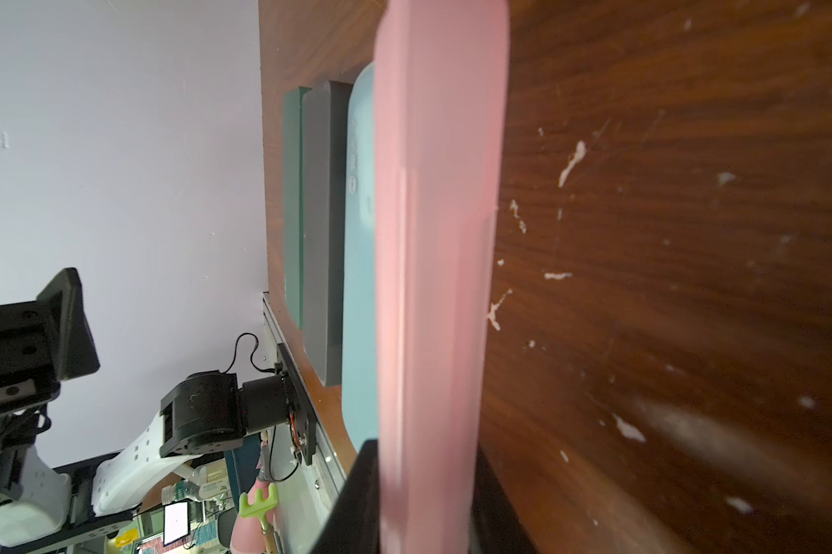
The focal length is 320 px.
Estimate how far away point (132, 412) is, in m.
0.669
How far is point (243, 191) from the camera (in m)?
0.647
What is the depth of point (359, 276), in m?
0.200
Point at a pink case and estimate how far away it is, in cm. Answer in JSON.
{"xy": [425, 301], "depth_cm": 5.2}
